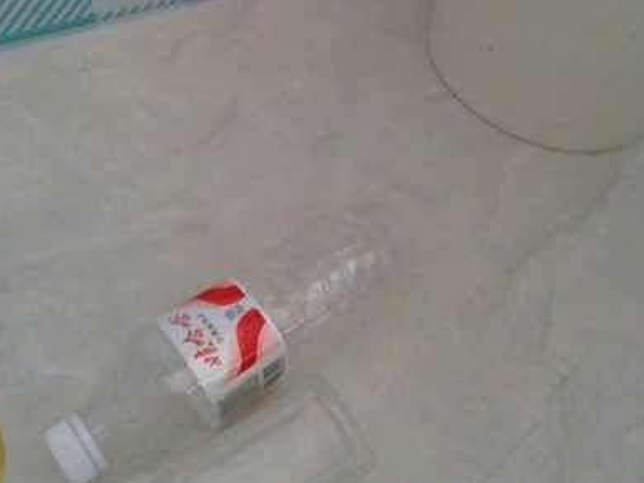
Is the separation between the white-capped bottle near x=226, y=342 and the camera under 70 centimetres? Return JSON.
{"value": true}
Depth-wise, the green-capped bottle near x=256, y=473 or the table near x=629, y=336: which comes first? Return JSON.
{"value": "green-capped bottle"}
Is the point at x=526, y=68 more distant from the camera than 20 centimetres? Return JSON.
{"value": true}
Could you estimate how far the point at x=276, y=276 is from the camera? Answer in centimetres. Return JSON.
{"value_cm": 42.9}
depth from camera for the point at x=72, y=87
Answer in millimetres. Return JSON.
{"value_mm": 499}
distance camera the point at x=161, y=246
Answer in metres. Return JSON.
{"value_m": 0.435}
